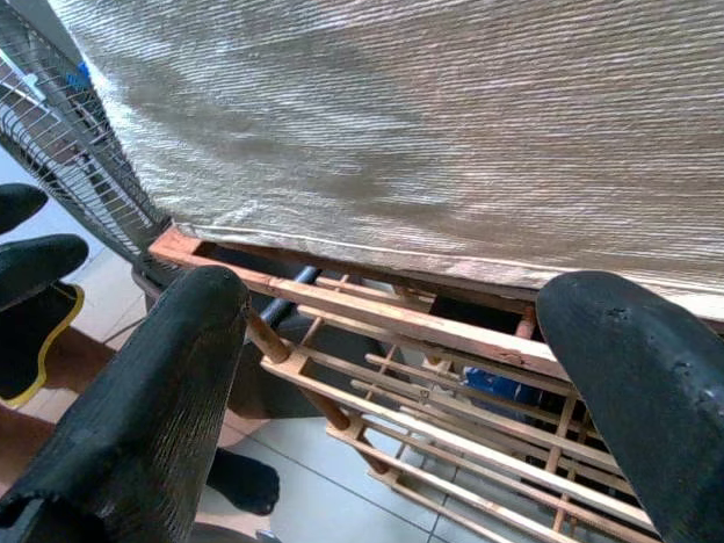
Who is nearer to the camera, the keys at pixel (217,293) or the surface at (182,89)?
No keys in view, so I can't say.

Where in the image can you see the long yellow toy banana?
I'd need a view that shows the long yellow toy banana, and this one doesn't.

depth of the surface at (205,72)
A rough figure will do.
20 cm

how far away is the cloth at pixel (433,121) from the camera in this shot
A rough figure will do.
16 cm

